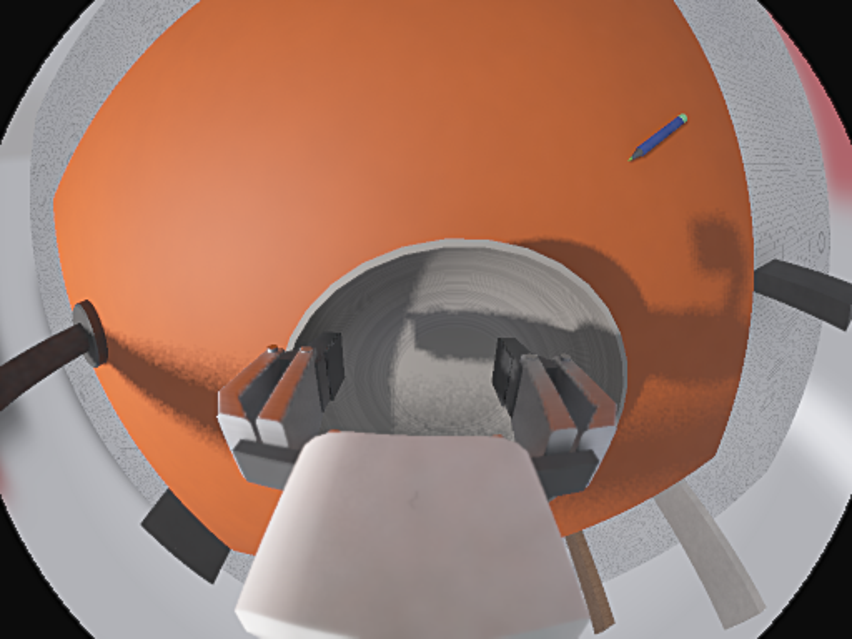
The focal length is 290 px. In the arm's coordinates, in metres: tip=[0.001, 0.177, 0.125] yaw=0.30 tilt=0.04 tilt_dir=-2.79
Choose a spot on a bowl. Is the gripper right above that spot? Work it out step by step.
Bowl: at (451, 333)
Spot straight below the gripper: (422, 328)
Error right in the image ≈ 0.018 m
Error up in the image ≈ -0.002 m
Image right, in the arm's axes = (cos(yaw), sin(yaw)) = (cos(0.30), sin(0.30)) = (0.955, 0.296)
Image up, in the arm's axes = (-sin(yaw), cos(yaw)) = (-0.296, 0.955)
Move = error right × image right + error up × image up = 0.018 × (0.955, 0.296) + (-0.002) × (-0.296, 0.955) = (0.018, 0.003) m
New position = tip + move = (0.001, 0.177) + (0.018, 0.003) = (0.019, 0.180) m
Length of the move = √(0.018² + 0.003²) = 0.018 m
Lined up (within 0.02 m)? 0.018 < 0.02, so yes
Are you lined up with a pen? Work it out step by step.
Pen: at (658, 137)
Spot straight below the gripper: (422, 328)
Error right in the image ≈ 0.157 m
Error up in the image ≈ 0.144 m
Image right, in the arm's axes = (cos(yaw), sin(yaw)) = (cos(0.30), sin(0.30)) = (0.955, 0.296)
Image up, in the arm's axes = (-sin(yaw), cos(yaw)) = (-0.296, 0.955)
Move = error right × image right + error up × image up = 0.157 × (0.955, 0.296) + 0.144 × (-0.296, 0.955) = (0.107, 0.184) m
New position = tip + move = (0.001, 0.177) + (0.107, 0.184) = (0.108, 0.361) m
Length of the move = √(0.107² + 0.184²) = 0.213 m
Lined up (within 0.02 m)? 0.213 ≥ 0.02, so no
